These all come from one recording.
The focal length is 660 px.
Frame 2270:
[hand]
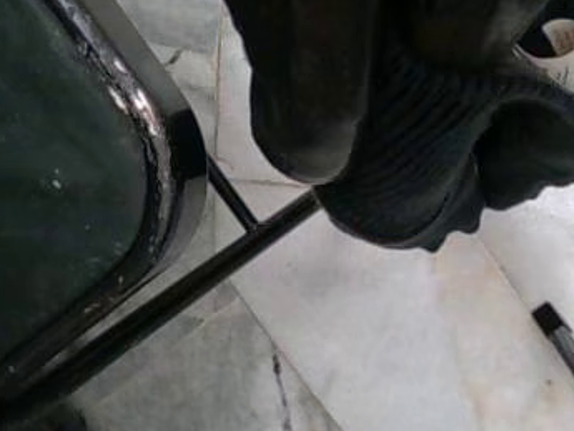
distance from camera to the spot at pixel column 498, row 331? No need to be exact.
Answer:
65 cm
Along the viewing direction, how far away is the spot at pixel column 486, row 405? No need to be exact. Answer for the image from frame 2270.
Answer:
66 cm
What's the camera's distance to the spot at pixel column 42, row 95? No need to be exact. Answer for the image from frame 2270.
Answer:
31 cm
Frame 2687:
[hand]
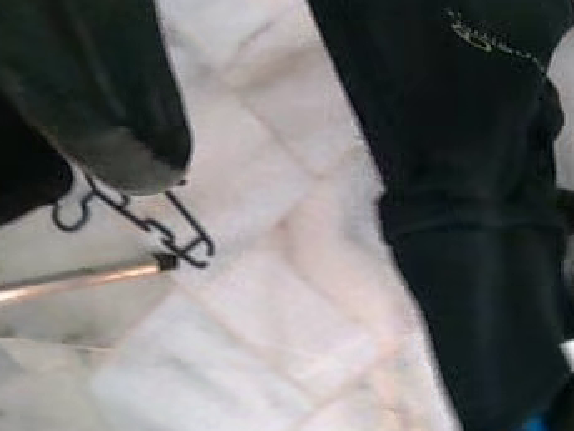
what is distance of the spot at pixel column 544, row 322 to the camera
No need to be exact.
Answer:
19 cm
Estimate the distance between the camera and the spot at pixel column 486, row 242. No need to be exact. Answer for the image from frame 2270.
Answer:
64 cm
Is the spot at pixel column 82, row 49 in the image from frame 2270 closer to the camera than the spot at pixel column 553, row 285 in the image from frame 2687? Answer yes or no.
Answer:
no
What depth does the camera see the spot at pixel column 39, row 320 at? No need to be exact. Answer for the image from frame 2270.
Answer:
33 cm
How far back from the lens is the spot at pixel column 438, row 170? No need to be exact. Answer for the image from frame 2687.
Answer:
17 cm
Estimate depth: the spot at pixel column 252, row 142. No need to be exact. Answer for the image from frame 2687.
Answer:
90 cm
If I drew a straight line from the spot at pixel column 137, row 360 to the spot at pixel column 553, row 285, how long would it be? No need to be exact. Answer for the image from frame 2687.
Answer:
89 cm
